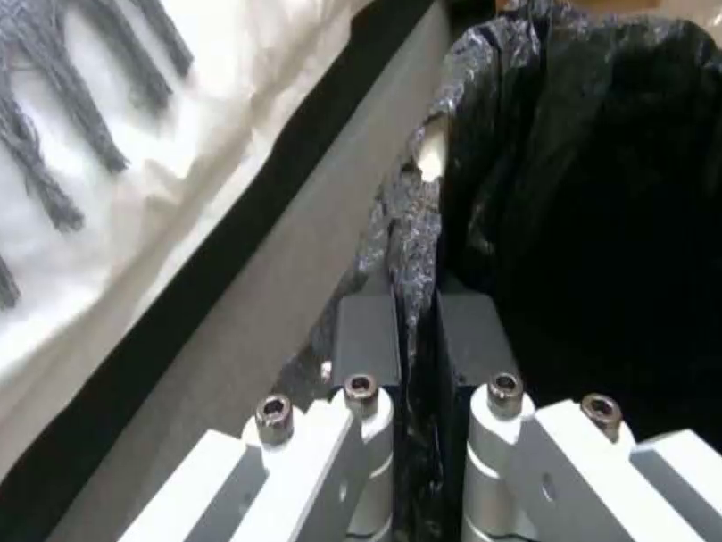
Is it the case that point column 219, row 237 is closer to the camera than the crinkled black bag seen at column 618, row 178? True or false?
false
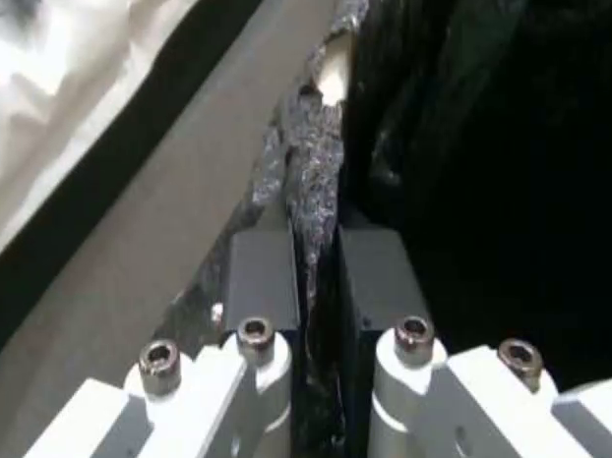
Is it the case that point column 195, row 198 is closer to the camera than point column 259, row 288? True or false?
false
